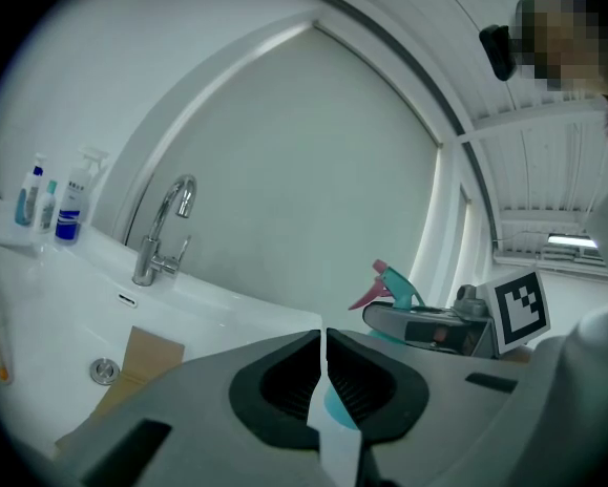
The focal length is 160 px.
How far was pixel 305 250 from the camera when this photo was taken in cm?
69.7

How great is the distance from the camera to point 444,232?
0.935 meters

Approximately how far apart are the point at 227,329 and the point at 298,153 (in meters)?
0.698

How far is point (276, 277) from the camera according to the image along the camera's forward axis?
0.656 metres

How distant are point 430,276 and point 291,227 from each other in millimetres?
1022

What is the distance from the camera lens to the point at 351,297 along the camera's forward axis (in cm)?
81.6

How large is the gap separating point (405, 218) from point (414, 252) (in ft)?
0.912

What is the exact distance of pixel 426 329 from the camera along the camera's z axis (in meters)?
0.110

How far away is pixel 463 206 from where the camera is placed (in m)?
1.495

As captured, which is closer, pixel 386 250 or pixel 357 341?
pixel 357 341

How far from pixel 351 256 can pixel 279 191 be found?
0.472m

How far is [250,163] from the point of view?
58.9cm

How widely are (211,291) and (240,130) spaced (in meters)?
0.612

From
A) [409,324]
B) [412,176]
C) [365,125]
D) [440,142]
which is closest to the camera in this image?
[409,324]

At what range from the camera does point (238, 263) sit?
59.7 cm

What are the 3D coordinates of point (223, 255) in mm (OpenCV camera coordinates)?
(-307, 44, 573)

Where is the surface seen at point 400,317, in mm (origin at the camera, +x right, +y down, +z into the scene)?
(94, 73, 130)

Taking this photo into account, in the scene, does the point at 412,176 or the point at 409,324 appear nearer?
the point at 409,324

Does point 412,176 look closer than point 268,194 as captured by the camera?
No

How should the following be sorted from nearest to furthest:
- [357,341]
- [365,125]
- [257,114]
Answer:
[357,341]
[257,114]
[365,125]

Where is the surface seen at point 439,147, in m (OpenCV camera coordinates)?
(1.361, -1.018, 1.168)

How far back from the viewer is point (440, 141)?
1.153 meters

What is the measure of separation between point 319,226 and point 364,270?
375 mm
